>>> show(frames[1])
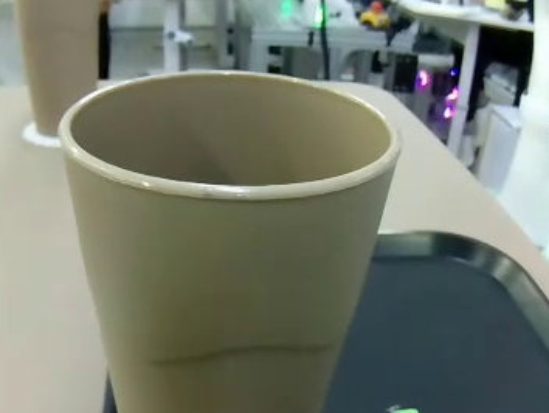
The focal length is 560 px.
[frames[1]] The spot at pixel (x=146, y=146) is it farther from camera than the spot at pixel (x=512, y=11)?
no
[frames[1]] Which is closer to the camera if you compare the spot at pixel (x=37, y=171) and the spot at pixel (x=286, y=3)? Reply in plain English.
Comparing how far the spot at pixel (x=37, y=171) and the spot at pixel (x=286, y=3) are from the camera, the nearer is the spot at pixel (x=37, y=171).
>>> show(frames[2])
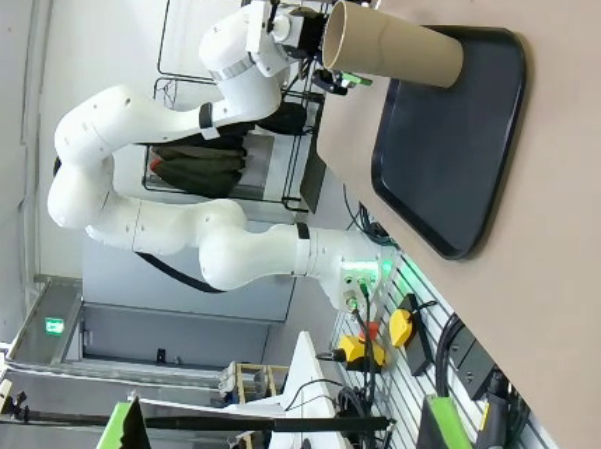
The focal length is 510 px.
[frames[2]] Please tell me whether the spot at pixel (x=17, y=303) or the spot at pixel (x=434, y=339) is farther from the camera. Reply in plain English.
Between the spot at pixel (x=17, y=303) and the spot at pixel (x=434, y=339), the one lying at greater depth is the spot at pixel (x=17, y=303).
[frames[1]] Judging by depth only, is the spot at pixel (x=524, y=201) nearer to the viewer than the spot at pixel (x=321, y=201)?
no
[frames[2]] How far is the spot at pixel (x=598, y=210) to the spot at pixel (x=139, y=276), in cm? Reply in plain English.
Between the spot at pixel (x=598, y=210) and the spot at pixel (x=139, y=276), the distance is 422.5 cm.
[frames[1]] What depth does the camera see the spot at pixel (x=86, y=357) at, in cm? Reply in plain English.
Judging by eye, the spot at pixel (x=86, y=357) is 27.8 cm from the camera.
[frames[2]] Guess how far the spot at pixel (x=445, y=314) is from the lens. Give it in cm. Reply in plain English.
The spot at pixel (x=445, y=314) lies at roughly 82.1 cm from the camera.
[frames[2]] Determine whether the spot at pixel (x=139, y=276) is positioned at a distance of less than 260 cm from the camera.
no
